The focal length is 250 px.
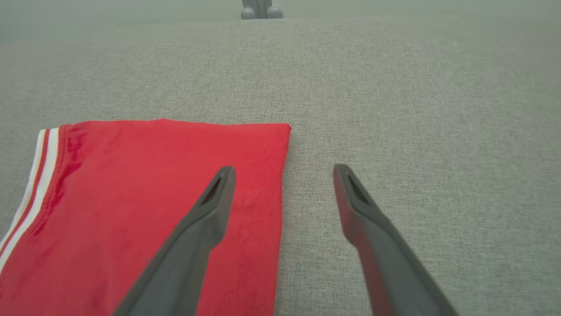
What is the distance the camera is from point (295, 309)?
0.539 feet

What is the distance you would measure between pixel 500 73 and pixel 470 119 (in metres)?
0.086

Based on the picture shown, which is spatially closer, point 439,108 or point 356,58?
point 439,108

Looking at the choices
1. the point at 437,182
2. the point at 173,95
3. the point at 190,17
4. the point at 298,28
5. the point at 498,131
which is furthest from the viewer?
the point at 190,17

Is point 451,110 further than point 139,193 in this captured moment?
Yes

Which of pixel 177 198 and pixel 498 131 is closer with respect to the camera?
pixel 177 198

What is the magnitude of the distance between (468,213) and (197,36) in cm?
36.6

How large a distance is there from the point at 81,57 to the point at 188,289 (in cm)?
41.5

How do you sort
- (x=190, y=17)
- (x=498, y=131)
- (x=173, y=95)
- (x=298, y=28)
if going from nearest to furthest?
(x=498, y=131) < (x=173, y=95) < (x=298, y=28) < (x=190, y=17)

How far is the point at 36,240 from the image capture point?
174 mm

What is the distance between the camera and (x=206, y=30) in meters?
0.341

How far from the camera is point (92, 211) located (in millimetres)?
174

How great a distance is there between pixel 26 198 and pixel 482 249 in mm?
346

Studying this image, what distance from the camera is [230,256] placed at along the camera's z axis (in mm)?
159

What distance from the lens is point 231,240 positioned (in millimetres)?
163

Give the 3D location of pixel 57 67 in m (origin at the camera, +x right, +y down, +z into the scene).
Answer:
(-0.314, -0.127, 0.322)

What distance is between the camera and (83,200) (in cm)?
18.0

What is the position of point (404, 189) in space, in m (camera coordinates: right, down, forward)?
(0.098, 0.025, 0.196)

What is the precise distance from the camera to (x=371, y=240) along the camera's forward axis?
76mm

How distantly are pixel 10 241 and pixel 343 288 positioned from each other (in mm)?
250

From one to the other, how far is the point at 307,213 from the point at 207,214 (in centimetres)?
12.3

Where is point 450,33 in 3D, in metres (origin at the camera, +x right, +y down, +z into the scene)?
(0.211, -0.154, 0.298)

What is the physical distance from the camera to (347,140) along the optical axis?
22.1 cm
